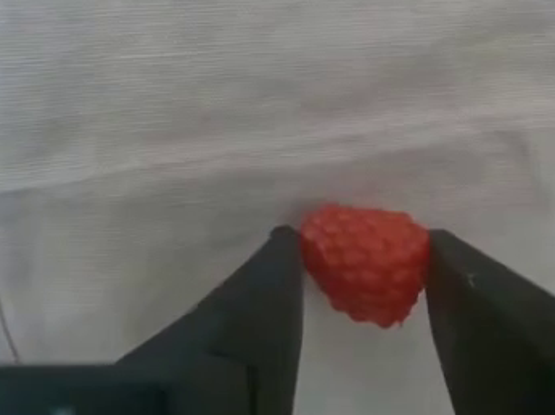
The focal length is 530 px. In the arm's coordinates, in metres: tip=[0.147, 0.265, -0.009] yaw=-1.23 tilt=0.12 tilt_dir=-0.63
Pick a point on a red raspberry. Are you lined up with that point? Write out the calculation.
Red raspberry: at (367, 259)
Going straight down, the gripper lands at: (376, 255)
Offset right in the picture ≈ -0.004 m
Offset up in the picture ≈ 0.006 m
Picture right, in the arm's axes = (cos(yaw), sin(yaw)) = (cos(-1.23), sin(-1.23)) = (0.334, -0.942)
Picture up, in the arm's axes = (-sin(yaw), cos(yaw)) = (0.942, 0.334)
Move = offset right · picture right + offset up · picture up = -0.004 · (0.334, -0.942) + 0.006 · (0.942, 0.334) = (0.004, 0.006) m
Goal = tip + move = (0.147, 0.265) + (0.004, 0.006) = (0.151, 0.271) m
Length of the move = √(0.004² + 0.006²) = 0.007 m
Lined up (within 0.02 m)? 0.007 < 0.02, so yes
